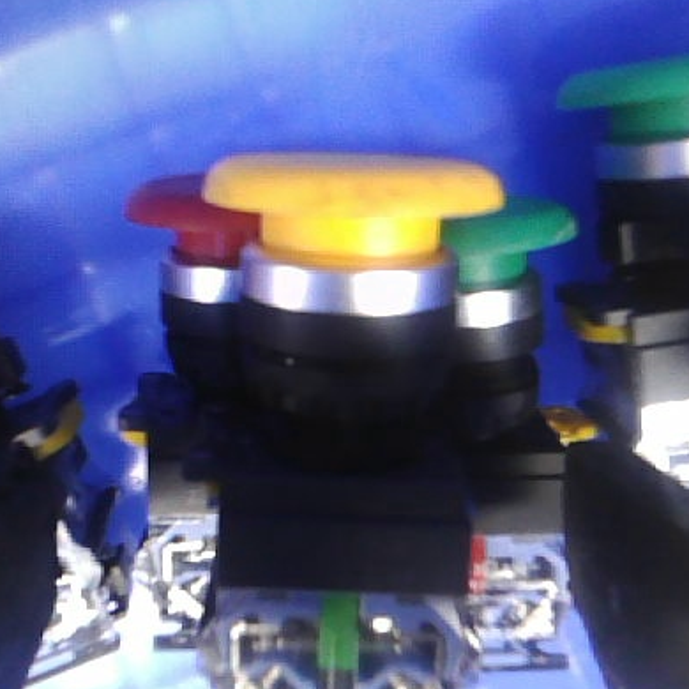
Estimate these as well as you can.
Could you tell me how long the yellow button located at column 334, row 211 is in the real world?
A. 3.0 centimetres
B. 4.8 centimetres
A. 3.0 centimetres
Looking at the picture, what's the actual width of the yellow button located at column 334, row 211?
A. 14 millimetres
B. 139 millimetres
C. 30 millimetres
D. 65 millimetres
A. 14 millimetres
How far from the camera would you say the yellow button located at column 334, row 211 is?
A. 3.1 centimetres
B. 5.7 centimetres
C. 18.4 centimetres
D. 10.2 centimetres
D. 10.2 centimetres
